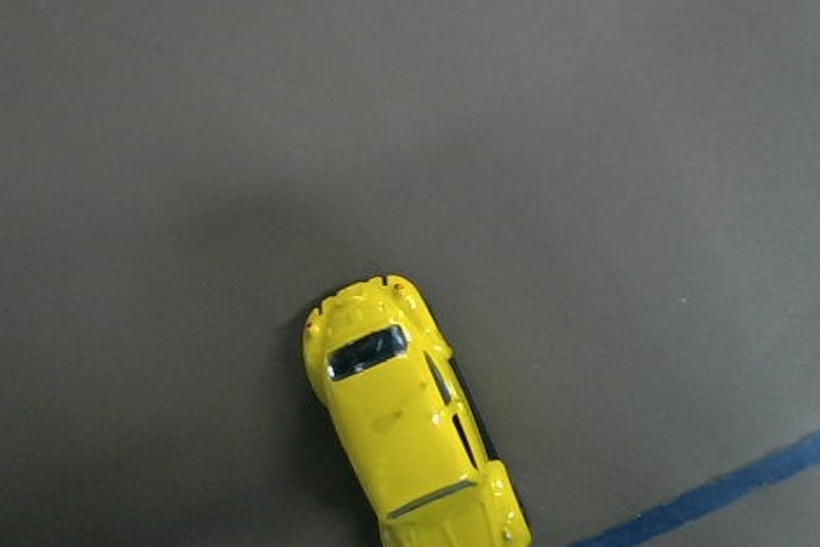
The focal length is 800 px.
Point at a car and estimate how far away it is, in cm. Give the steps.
Pixel: (380, 364)
Edges: (350, 460), (470, 408)
Span in the image = √((470 - 350)² + (460 - 408)²) = 131 px
Real span ≈ 4.0 cm
Distance = focal length · real span / span in the image = 800 · 4.0 / 131 = 24.4 cm
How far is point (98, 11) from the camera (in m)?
0.289
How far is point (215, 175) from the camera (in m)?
0.285
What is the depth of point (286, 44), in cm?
28.5
